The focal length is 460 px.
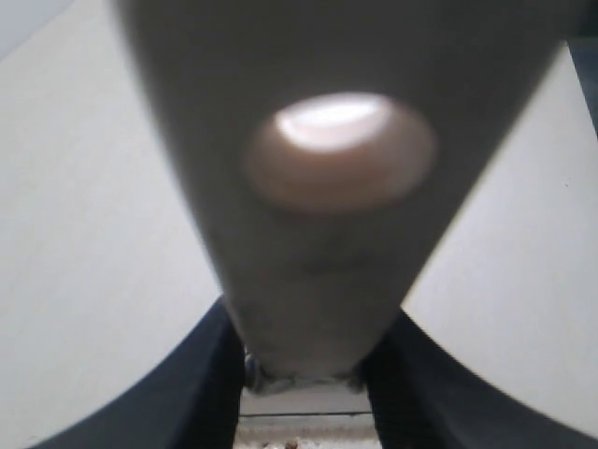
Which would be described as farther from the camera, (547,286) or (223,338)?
(547,286)

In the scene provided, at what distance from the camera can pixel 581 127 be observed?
1.715 ft

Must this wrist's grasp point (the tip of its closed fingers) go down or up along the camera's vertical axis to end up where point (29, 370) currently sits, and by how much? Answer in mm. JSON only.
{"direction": "down", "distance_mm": 79}

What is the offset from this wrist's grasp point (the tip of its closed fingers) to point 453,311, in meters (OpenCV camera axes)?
(0.119, 0.052, 0.238)

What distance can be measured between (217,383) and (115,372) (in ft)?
0.855

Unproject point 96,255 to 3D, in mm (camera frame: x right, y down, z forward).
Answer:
(-160, 42, 371)

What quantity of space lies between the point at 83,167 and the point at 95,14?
0.298 metres

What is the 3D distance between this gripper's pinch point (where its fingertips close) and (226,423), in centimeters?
3.2

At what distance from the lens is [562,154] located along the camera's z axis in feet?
1.607

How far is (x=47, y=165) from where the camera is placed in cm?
43.3

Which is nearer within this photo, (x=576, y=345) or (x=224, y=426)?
(x=224, y=426)

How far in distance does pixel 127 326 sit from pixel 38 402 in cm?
6.8

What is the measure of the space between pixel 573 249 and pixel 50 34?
0.630 meters

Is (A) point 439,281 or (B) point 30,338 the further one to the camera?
(A) point 439,281

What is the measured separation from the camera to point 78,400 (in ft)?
0.976

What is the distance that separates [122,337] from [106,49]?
389 millimetres

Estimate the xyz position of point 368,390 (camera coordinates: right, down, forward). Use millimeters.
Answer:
(17, 45, 113)

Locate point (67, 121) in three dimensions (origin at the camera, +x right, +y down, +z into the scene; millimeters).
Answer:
(-235, -84, 476)

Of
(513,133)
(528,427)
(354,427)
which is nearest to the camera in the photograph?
(528,427)

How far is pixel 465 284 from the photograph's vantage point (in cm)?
37.4

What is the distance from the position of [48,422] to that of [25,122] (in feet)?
1.013

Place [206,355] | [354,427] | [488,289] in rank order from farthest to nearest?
[488,289] > [354,427] > [206,355]

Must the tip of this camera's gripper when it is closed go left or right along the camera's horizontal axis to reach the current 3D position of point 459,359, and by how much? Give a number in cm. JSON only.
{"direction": "right", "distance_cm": 11.5}

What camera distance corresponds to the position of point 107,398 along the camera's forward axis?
0.984ft

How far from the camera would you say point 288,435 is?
116 millimetres

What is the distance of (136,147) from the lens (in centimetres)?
45.7

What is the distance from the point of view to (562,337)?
0.350 meters
